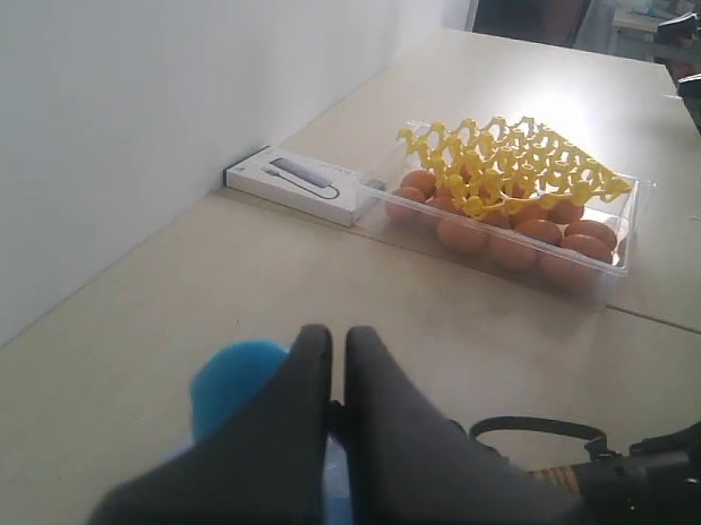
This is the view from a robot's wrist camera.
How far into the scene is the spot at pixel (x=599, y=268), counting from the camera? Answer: 21.2 inches, roughly.
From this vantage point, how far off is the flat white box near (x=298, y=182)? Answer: It's roughly 26.3 inches from the lens.
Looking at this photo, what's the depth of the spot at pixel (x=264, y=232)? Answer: 24.2 inches.
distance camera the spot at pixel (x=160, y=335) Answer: Around 18.8 inches.
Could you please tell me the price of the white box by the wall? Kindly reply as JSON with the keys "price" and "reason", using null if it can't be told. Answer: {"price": null, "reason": "The photo does not show what the box cost."}
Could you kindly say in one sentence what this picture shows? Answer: A dark gripper is over a pale tabletop with a blurry blue-topped object, a white box beside a white wall, and a clear container holding brown egg-shaped objects and a yellow plastic lattice.
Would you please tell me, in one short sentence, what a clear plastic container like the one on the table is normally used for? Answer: It is normally used for holding and storing things.
